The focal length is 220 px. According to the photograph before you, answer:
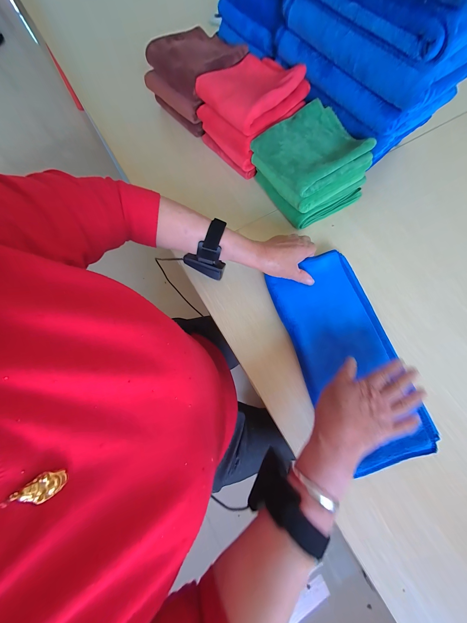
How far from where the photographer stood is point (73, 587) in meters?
0.12

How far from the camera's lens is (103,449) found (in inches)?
5.96

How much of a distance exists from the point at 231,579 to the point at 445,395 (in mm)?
391

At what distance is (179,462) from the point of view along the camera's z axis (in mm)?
187

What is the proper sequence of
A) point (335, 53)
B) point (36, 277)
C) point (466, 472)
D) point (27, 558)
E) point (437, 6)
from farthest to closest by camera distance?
point (335, 53) > point (466, 472) > point (437, 6) > point (36, 277) > point (27, 558)

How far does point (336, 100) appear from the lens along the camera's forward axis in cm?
39.9

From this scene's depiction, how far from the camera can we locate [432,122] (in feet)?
1.83

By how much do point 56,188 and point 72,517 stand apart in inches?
10.62

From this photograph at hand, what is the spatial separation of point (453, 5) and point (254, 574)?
24.86 inches

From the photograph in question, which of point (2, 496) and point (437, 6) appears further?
point (437, 6)

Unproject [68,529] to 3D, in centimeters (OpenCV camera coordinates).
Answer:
(-9.7, 12.7, 12.6)

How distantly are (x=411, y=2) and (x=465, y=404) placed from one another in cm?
56.0

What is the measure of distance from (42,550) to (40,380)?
8.9cm

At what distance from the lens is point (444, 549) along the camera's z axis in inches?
11.67

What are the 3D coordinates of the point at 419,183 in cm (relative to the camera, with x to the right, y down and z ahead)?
(43.0, -29.6, 50.1)

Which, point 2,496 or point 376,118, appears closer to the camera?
point 2,496

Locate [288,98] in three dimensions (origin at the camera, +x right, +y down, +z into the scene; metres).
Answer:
(0.105, -0.409, 0.417)

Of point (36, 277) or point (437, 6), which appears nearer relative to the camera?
point (36, 277)

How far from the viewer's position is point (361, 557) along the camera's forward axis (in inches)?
11.27

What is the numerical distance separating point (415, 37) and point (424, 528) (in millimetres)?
667

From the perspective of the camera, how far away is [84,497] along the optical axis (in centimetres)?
13.7

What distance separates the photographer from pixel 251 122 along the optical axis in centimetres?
39.7

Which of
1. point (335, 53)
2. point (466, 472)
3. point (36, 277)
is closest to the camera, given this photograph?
point (36, 277)
